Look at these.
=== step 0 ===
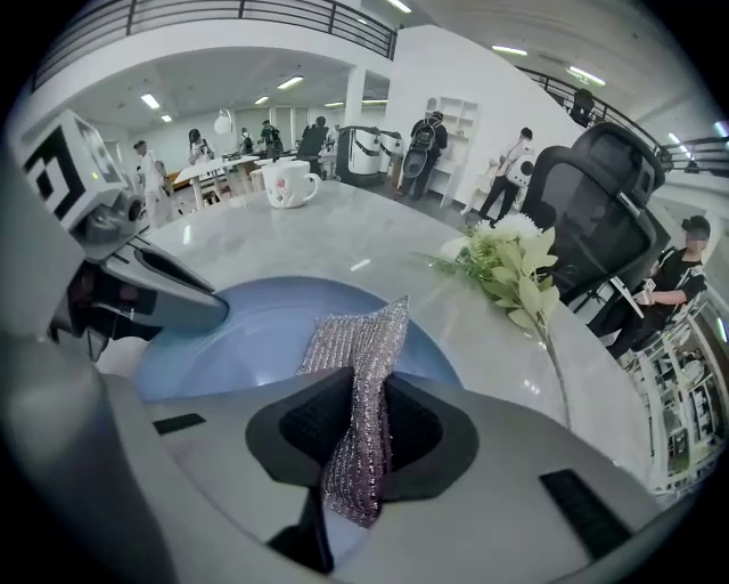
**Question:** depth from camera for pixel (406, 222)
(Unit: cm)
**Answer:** 34.0 centimetres

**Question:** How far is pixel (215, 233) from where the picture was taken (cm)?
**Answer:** 25.6 centimetres

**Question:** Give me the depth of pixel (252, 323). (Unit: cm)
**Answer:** 13.9 centimetres

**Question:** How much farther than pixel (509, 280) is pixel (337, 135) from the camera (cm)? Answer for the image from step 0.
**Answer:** 243.1 centimetres

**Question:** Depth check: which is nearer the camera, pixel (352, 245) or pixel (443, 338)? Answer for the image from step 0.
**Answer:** pixel (443, 338)

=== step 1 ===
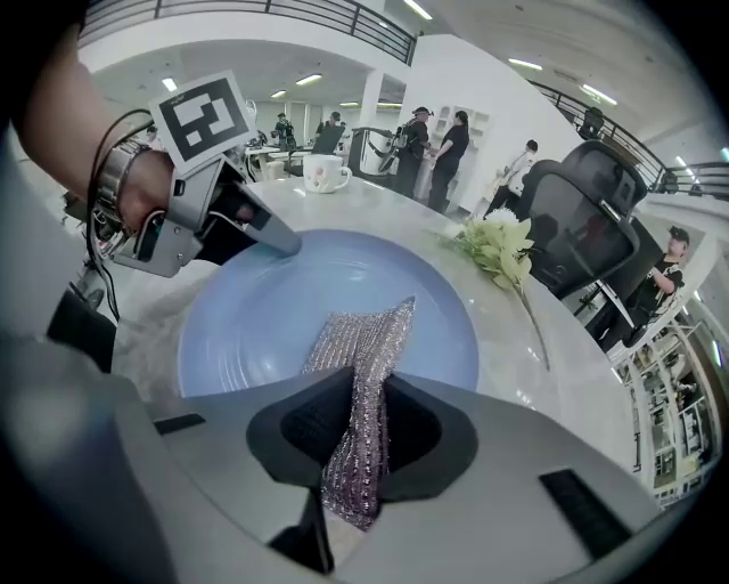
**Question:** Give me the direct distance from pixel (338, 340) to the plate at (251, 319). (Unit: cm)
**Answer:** 9.1 centimetres

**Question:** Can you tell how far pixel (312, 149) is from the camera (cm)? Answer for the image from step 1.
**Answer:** 182.0 centimetres

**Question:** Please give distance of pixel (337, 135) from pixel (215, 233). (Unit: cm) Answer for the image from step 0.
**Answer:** 363.7 centimetres

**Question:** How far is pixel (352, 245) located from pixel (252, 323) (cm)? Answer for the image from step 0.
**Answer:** 17.4 centimetres

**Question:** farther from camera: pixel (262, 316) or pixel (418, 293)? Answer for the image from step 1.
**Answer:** pixel (418, 293)

